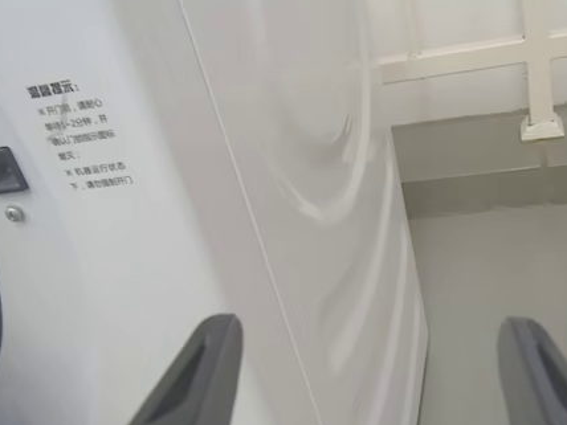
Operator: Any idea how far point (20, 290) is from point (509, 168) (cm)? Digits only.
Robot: 85.8
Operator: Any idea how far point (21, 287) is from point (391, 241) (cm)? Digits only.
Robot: 39.5
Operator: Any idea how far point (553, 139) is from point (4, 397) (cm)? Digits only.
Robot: 96.2
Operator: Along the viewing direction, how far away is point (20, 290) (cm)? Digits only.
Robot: 35.9
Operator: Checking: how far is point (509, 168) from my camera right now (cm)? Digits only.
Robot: 104.3
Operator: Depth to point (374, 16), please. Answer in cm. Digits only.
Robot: 113.9
